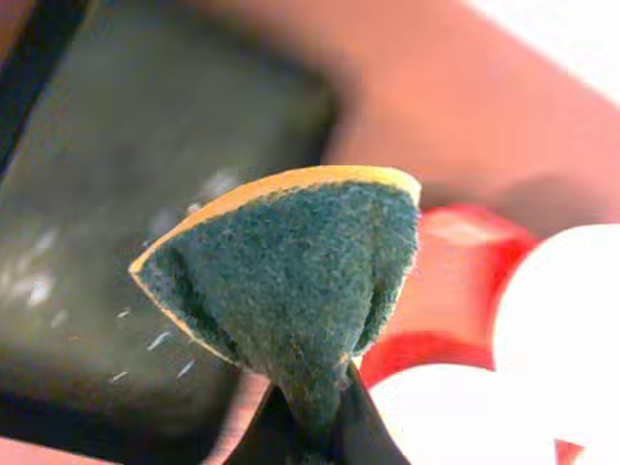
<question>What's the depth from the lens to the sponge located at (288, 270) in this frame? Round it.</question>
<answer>The depth of the sponge located at (288, 270) is 7 centimeters.</answer>
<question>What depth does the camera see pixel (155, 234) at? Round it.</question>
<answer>The distance from the camera to pixel (155, 234) is 24 centimeters.</answer>
